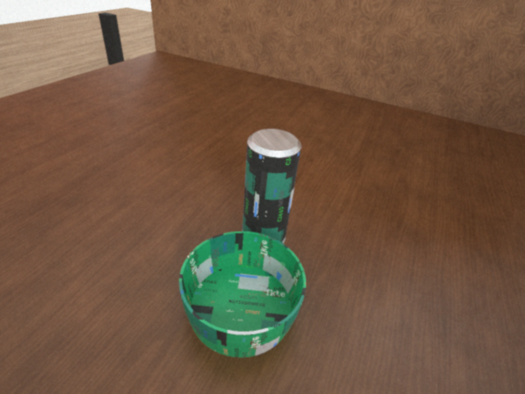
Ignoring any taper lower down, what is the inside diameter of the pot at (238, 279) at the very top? 10.7 cm
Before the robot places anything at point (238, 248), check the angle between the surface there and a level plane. 83°
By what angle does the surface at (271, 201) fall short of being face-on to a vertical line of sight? 90°
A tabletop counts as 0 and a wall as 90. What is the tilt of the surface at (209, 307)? 0°
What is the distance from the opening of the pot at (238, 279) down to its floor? 4.4 cm
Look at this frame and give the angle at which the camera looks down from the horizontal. 38°
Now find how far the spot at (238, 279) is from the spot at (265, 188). 10.1 cm
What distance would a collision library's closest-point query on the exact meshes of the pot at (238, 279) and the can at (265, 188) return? 1.7 cm
